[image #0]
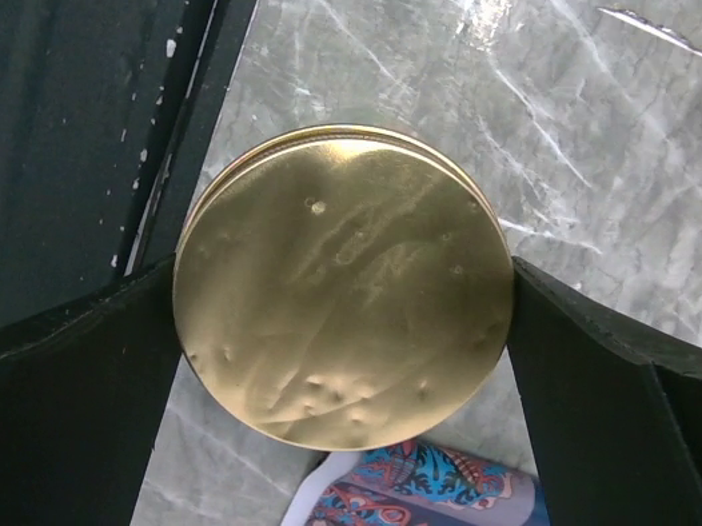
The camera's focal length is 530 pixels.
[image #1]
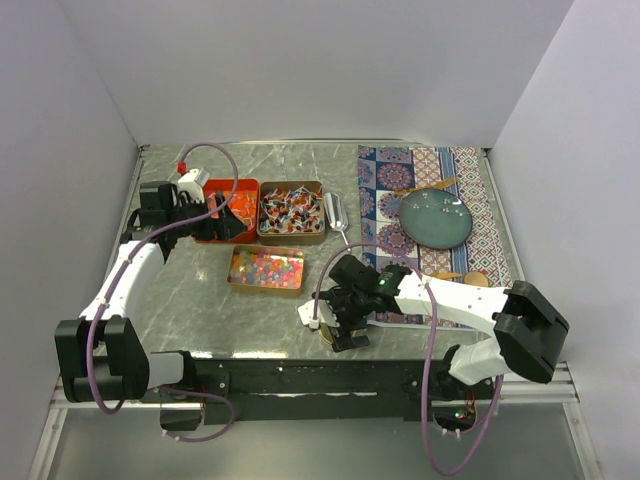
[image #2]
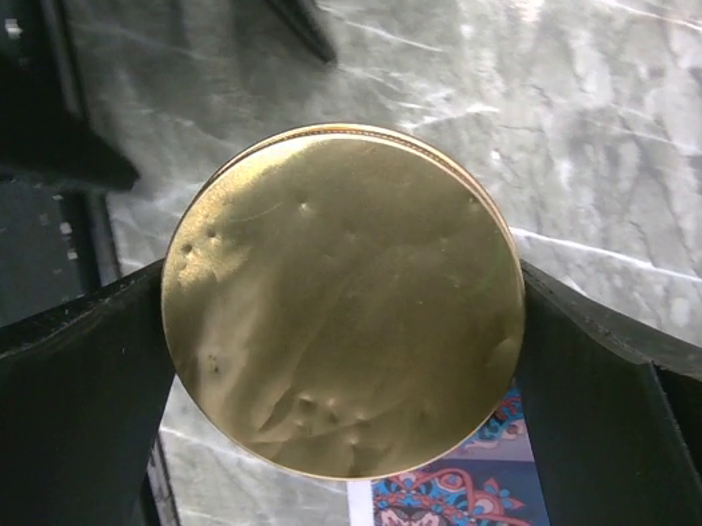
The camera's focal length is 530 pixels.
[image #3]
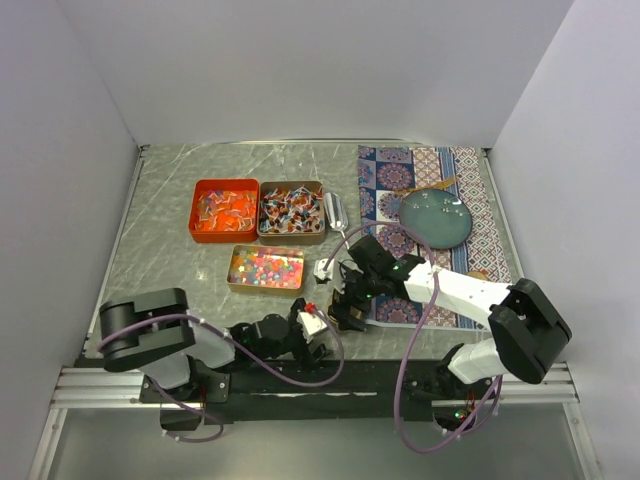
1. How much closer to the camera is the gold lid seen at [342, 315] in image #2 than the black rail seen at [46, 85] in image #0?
6.1 centimeters
